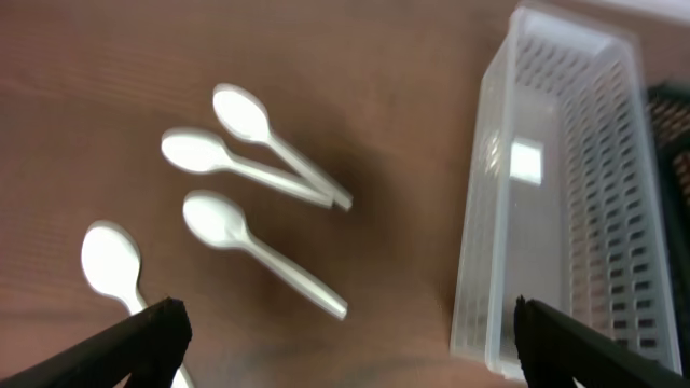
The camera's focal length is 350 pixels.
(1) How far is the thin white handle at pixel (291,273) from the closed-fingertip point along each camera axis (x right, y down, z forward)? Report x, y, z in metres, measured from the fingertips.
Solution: (-0.047, 0.032, 0.200)
